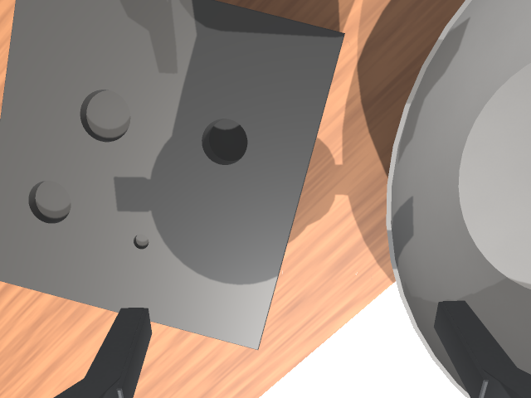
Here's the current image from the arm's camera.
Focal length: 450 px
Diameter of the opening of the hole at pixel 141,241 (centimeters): 0.8
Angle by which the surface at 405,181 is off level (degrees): 57
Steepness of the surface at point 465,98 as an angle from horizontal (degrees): 46
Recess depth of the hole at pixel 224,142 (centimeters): 1.9
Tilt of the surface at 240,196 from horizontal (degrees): 0
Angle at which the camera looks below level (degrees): 79
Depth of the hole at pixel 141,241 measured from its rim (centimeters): 0.4
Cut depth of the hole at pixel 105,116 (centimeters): 0.7
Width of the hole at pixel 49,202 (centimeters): 2.2
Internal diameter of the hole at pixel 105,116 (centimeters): 2.5
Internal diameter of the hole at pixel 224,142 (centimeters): 2.2
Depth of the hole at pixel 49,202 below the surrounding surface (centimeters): 0.6
